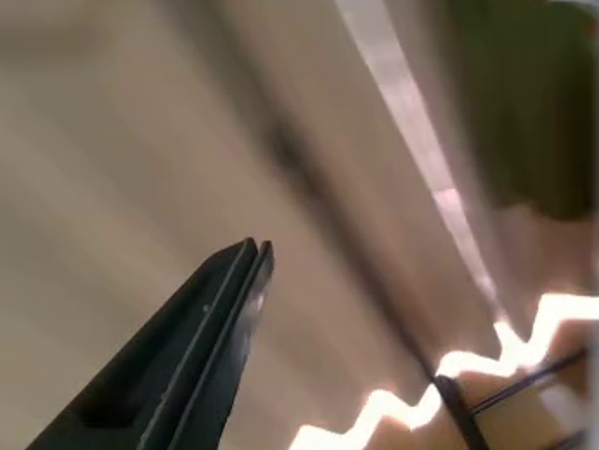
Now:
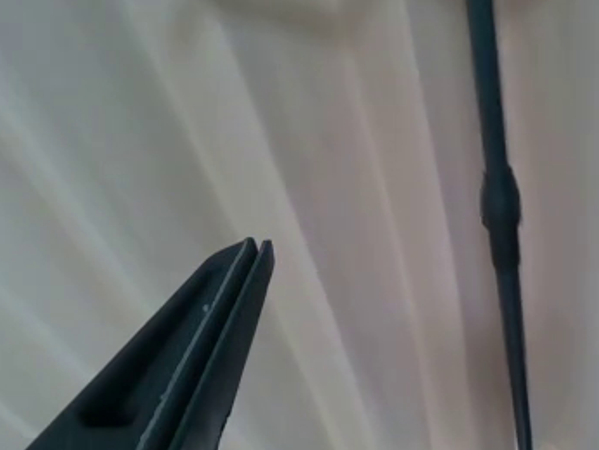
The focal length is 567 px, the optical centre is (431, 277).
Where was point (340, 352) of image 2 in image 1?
hidden
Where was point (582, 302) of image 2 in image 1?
[415, 204]
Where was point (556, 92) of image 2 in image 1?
[312, 38]
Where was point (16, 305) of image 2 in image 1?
out of view
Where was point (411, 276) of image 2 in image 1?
[264, 233]
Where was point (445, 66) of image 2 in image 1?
[207, 46]
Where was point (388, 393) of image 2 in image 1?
[293, 341]
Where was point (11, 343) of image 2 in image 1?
out of view
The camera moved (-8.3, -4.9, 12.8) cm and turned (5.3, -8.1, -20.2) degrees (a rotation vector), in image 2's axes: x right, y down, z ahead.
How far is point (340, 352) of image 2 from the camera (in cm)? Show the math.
Match in image 1: hidden, so can't triangulate
Depth by eye ≈ 85.5 cm
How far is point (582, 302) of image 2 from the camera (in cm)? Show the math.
Match in image 1: (415, 204)
Lens distortion: small
With the camera's turn undone = (415, 204) rotated by (-5.3, 8.1, 20.2) degrees = (511, 268)
Shift in x = 511 − 582 = -71 px
Pixels from centre = 511 − 431 = 80 px
Depth = (focal length × move right − pixels from centre × move ahead) ÷ shift = (567 × (-8.3) − 80 × 12.8) ÷ (-71) = (-4706.1 − 1024) ÷ (-71) = -5730.1 ÷ (-71) = 80.7 cm
